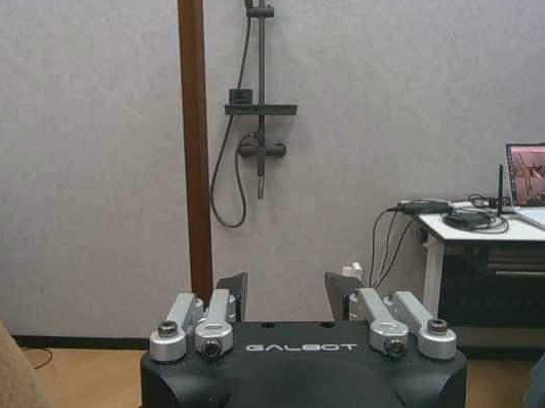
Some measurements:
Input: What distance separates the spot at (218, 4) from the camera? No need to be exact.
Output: 157cm
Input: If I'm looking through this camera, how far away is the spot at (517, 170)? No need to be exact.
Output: 143cm
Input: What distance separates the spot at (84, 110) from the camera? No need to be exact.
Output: 169cm
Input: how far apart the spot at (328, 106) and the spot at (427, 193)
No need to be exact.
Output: 56cm
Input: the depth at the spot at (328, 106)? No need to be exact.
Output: 165cm
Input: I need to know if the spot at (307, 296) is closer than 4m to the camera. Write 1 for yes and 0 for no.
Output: 1
